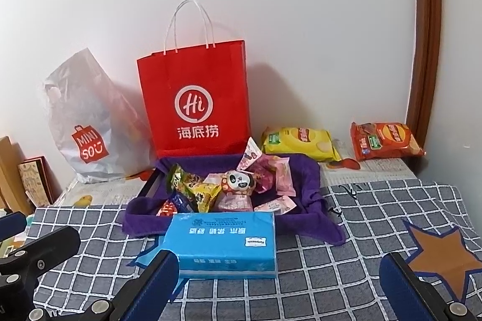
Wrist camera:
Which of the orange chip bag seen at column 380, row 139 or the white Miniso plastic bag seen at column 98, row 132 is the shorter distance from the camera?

The white Miniso plastic bag.

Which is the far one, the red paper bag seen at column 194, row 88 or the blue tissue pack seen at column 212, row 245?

The red paper bag.

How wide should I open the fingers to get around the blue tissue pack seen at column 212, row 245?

93 millimetres.

